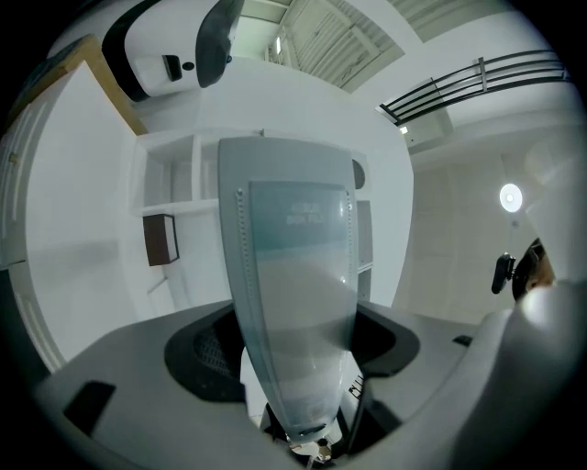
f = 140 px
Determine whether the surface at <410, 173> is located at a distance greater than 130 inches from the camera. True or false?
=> false
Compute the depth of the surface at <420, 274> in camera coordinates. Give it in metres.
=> 2.903 metres
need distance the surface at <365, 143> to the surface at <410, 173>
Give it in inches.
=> 46.8 inches
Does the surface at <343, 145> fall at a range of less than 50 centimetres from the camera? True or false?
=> false
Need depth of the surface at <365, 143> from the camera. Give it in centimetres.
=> 111.5 centimetres
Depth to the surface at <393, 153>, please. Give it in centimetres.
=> 137.8 centimetres
